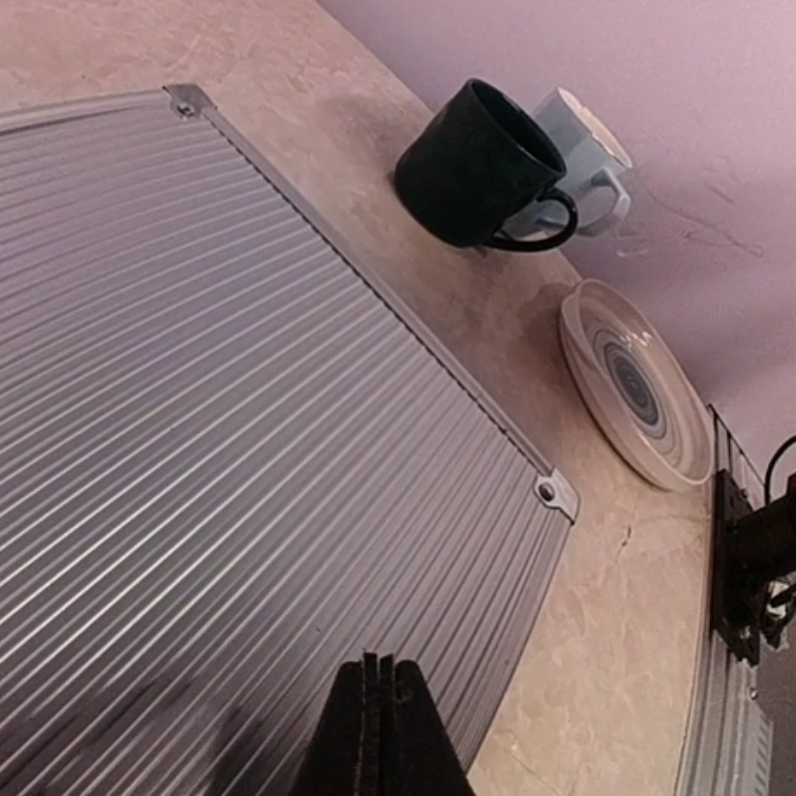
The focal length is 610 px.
**Tell me how much farther the gripper must advance to line up with the dark mug. (in cm)**
31.0cm

**How far is the dark mug laterally from where the fingertips are (cm)?**
right: 6.8cm

**Vertically, in the tool's frame, how far is it from the tool tip's line to the dark mug (cm)?**
up: 5.4cm

